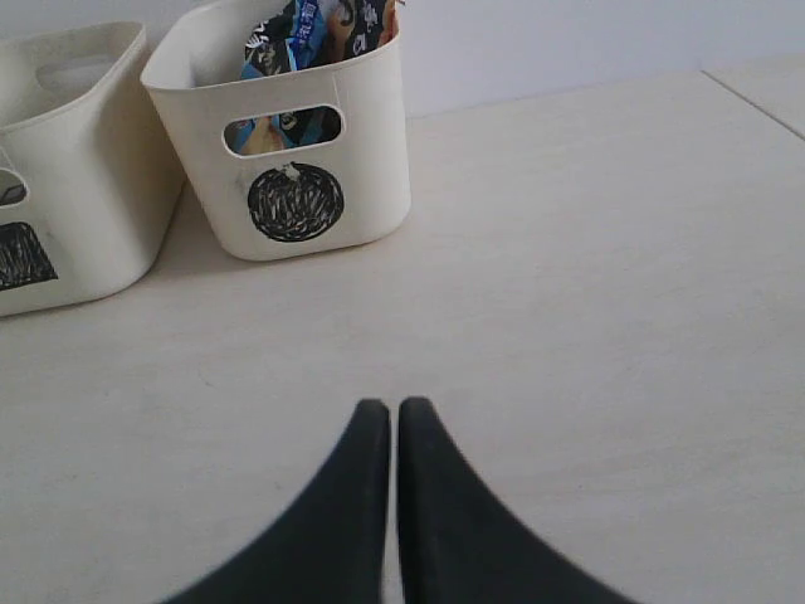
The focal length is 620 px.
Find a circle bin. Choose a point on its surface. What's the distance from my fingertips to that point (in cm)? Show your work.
Where the fingertips would meet: pixel (397, 439), depth ≈ 12.0 cm
Circle bin: pixel (356, 170), depth ≈ 44.0 cm
Ahead = object depth − fingertip depth = 44.0 − 12.0 = 32.0 cm
Right of the fingertips ≈ -3.0 cm
Down from the fingertips ≈ -10.6 cm
Distance = √(ahead² + right² + down²) = √(32.0² + (-3.0)² + (-10.6)²) = 33.8 cm
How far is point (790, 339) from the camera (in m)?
0.347
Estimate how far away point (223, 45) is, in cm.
58.5
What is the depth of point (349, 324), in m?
0.411
